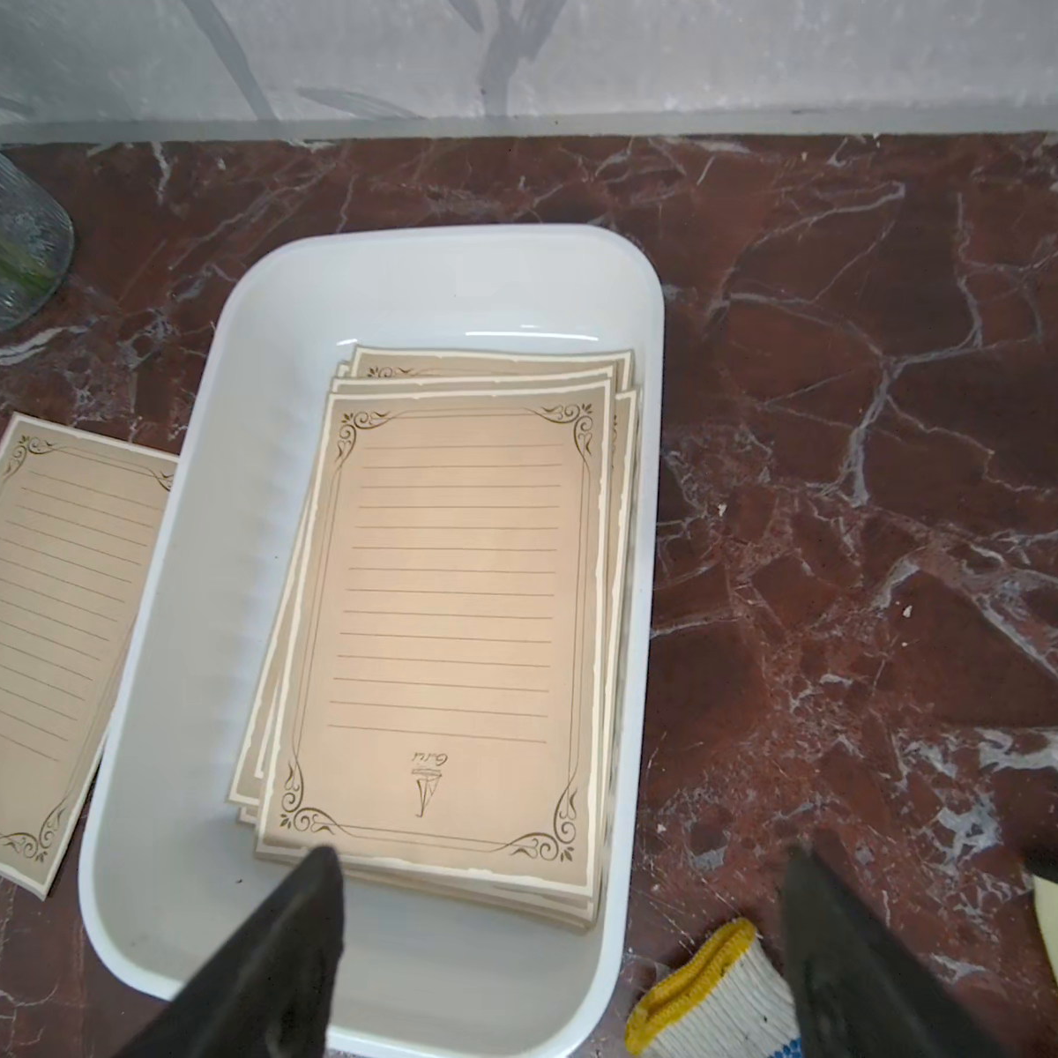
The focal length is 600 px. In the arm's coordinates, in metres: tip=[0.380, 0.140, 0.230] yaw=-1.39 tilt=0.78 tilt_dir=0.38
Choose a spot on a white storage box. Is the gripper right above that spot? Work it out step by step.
White storage box: at (461, 979)
Spot straight below the gripper: (632, 787)
Gap right in the image ≈ -0.080 m
Gap up in the image ≈ -0.078 m
Image right, in the arm's axes = (cos(yaw), sin(yaw)) = (cos(-1.39), sin(-1.39)) = (0.180, -0.984)
Image up, in the arm's axes = (-sin(yaw), cos(yaw)) = (0.984, 0.180)
Move = gap right · image right + gap up · image up = -0.080 · (0.180, -0.984) + (-0.078) · (0.984, 0.180) = (-0.091, 0.065) m
New position = tip + move = (0.380, 0.140) + (-0.091, 0.065) = (0.289, 0.205) m
Distance to move = √((-0.091)² + 0.065²) = 0.112 m
Lined up (within 0.02 m)? 0.112 ≥ 0.02, so no
